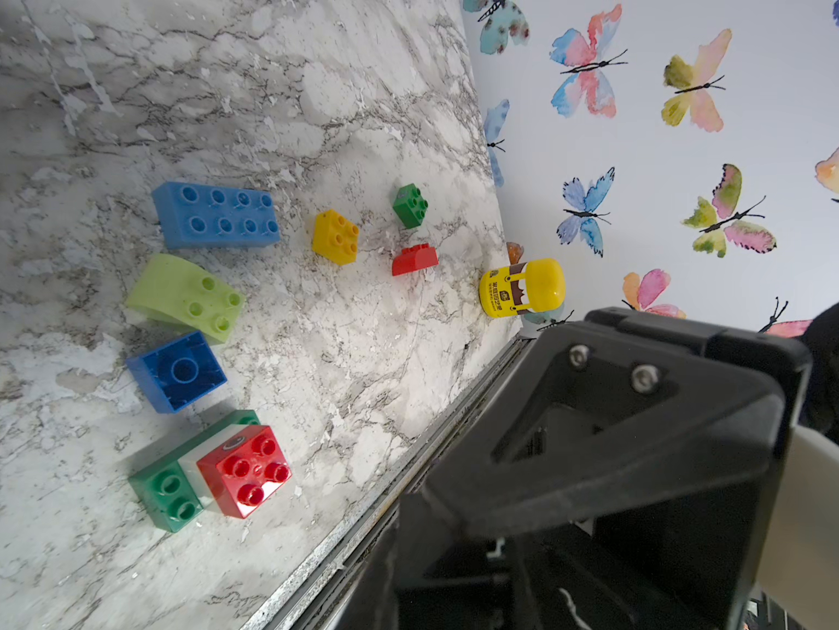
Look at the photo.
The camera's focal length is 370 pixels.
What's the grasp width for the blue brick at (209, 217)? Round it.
3 cm.
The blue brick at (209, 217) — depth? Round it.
22 cm.
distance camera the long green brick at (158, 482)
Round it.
19 cm.
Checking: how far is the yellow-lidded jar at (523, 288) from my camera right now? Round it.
54 cm.
